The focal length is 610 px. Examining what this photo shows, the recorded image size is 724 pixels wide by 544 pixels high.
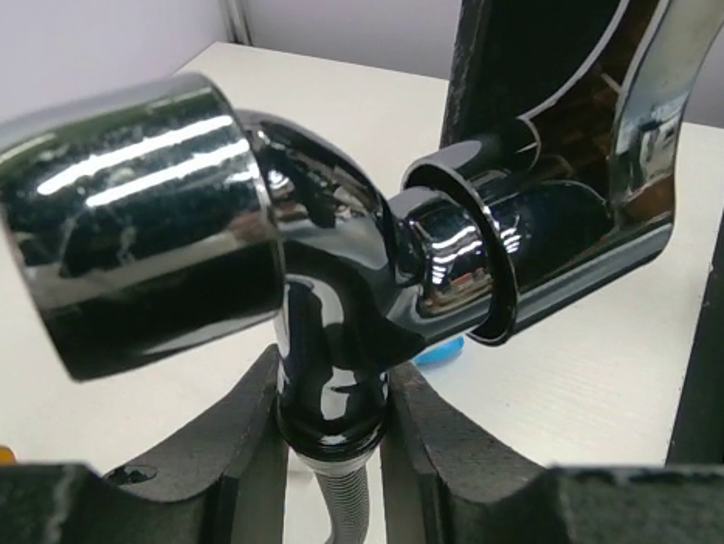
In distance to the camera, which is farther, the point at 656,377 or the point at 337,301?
the point at 656,377

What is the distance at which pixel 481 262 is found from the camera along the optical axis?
88mm

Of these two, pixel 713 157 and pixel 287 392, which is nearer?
pixel 287 392

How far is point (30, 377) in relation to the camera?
506 mm

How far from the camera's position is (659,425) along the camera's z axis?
0.43 m

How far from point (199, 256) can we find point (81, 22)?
2.533 ft

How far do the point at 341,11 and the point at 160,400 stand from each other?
0.60 meters

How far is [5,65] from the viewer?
2.094ft

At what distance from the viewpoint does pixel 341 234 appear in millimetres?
78

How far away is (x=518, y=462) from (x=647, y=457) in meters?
0.39

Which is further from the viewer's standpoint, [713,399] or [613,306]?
[613,306]

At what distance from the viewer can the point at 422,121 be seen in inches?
28.02

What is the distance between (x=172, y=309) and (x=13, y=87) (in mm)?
722

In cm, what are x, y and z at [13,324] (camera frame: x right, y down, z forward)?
(-32.4, 4.9, 54.9)

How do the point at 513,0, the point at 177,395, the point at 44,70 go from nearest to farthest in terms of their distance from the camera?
the point at 513,0, the point at 177,395, the point at 44,70

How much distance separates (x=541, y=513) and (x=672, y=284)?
0.54 m

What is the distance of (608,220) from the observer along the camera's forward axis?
91 millimetres

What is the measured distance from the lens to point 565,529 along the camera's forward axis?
36mm

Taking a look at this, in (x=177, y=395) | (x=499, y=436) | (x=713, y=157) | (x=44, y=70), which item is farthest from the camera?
(x=44, y=70)

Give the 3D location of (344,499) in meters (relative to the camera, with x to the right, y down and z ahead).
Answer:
(-0.004, 0.049, 0.129)

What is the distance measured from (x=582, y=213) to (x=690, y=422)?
0.41 metres

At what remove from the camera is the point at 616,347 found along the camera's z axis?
0.48m

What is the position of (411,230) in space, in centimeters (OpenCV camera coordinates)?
(0.7, -0.6, 8.6)
